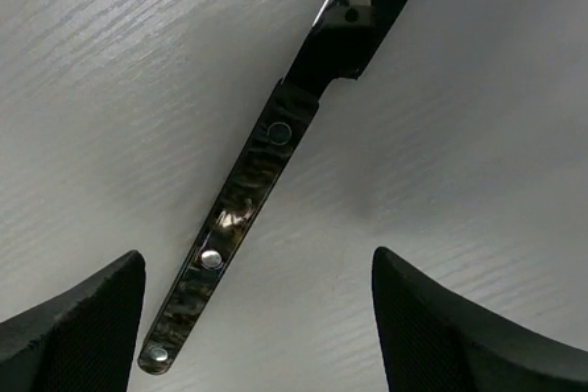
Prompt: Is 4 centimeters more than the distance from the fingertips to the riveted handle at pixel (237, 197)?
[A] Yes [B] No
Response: [A] Yes

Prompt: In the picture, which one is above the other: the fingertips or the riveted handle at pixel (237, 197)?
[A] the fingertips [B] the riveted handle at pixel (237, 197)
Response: [B] the riveted handle at pixel (237, 197)

